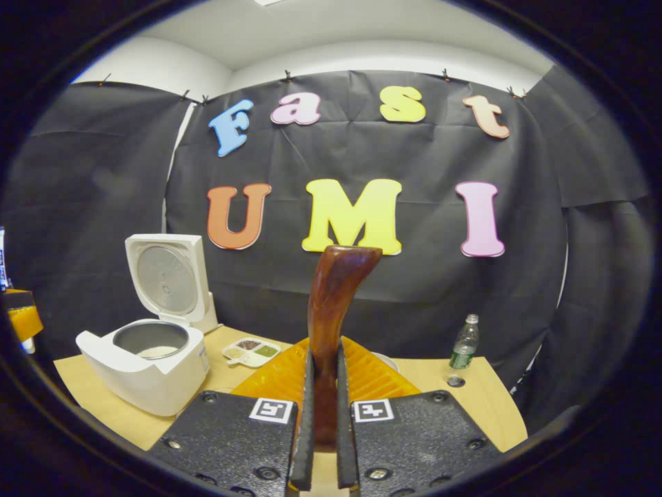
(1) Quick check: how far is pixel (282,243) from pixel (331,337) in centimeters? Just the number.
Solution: 75.7
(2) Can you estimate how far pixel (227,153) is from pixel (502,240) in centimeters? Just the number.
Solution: 126.2
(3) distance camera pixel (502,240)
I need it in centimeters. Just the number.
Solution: 63.7
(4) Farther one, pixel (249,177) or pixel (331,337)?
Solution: pixel (249,177)
